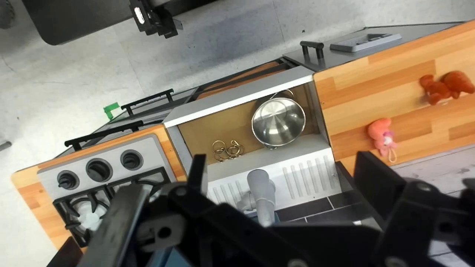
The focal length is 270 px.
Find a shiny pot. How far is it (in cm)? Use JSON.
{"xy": [279, 121], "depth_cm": 63.7}
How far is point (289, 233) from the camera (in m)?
0.088
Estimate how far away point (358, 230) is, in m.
0.092
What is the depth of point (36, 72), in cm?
113.9
